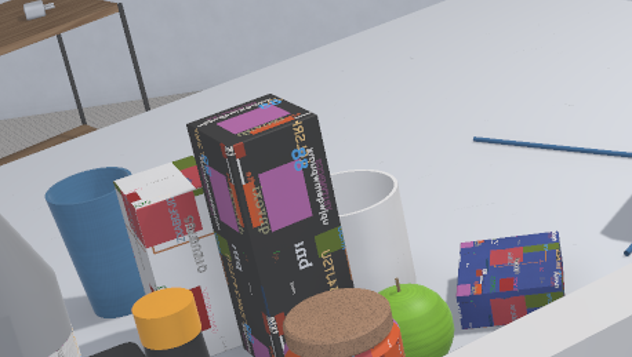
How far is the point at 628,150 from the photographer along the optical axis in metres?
1.275

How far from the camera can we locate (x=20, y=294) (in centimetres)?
78.3

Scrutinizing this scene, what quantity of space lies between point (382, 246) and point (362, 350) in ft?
0.730

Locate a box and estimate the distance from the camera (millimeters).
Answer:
[178, 244], 1033 millimeters

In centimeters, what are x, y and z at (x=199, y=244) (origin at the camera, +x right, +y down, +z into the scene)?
(-8.9, 5.0, 103.9)

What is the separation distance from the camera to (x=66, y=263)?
4.253 feet

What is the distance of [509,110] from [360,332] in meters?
0.625

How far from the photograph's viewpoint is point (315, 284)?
998 mm

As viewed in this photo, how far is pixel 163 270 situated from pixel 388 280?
179 mm

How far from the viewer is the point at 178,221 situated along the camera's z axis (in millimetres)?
1028

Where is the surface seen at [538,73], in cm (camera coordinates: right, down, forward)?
(24.6, -11.6, 151.6)

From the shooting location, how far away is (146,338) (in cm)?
64.2

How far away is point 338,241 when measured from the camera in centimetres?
99.8

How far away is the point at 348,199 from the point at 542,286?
0.204m

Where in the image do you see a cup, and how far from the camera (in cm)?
[97, 239], 113.2 cm

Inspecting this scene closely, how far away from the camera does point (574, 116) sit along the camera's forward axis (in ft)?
4.528
